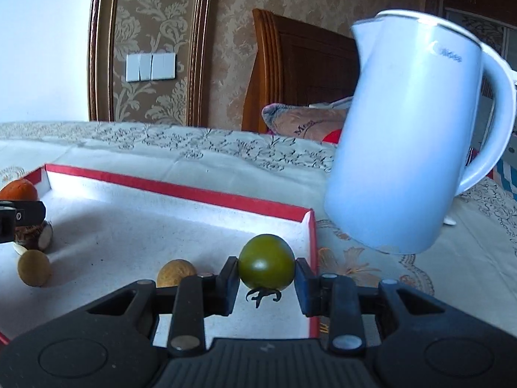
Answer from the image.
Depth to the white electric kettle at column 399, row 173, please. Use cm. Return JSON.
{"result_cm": 23.6}
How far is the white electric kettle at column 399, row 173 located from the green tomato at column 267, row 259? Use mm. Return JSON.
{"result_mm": 169}
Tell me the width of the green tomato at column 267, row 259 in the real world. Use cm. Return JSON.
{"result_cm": 2.8}
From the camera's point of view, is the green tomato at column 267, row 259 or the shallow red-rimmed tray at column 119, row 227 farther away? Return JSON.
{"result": "shallow red-rimmed tray"}
